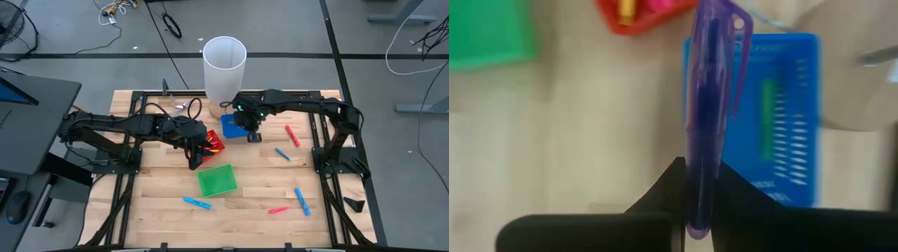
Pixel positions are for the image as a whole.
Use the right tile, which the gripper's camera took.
the purple marker at x=708, y=105 or point x=519, y=75 in front: the purple marker at x=708, y=105
larger camera distance point x=642, y=135 or point x=712, y=141: point x=642, y=135
point x=754, y=127 camera range: 24.7 centimeters
dist the purple marker at x=708, y=105 to point x=588, y=120: 19.7 centimeters
point x=588, y=120 camera depth: 23.9 centimeters
range to point x=600, y=183: 24.4 centimeters
point x=636, y=126 z distance from camera: 24.3 centimeters
Distance (point x=754, y=127, point x=712, y=141): 18.9 centimeters
